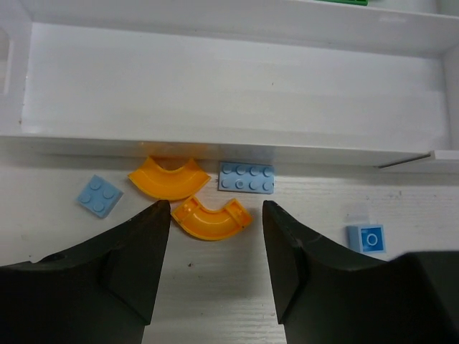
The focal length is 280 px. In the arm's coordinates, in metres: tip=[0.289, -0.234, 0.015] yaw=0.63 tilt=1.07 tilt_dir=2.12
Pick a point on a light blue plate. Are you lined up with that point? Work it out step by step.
Light blue plate: at (247, 178)
Spot straight below the gripper: (219, 207)
Error right in the picture ≈ 0.016 m
Error up in the picture ≈ 0.017 m
Picture right, in the arm's axes = (cos(yaw), sin(yaw)) = (cos(0.63), sin(0.63)) = (0.808, 0.589)
Picture up, in the arm's axes = (-sin(yaw), cos(yaw)) = (-0.589, 0.808)
Move = error right · picture right + error up · picture up = 0.016 · (0.808, 0.589) + 0.017 · (-0.589, 0.808) = (0.003, 0.023) m
New position = tip + move = (0.289, -0.234) + (0.003, 0.023) = (0.292, -0.211) m
Length of the move = √(0.003² + 0.023²) = 0.023 m
Lined up (within 0.02 m)? 0.023 ≥ 0.02, so no
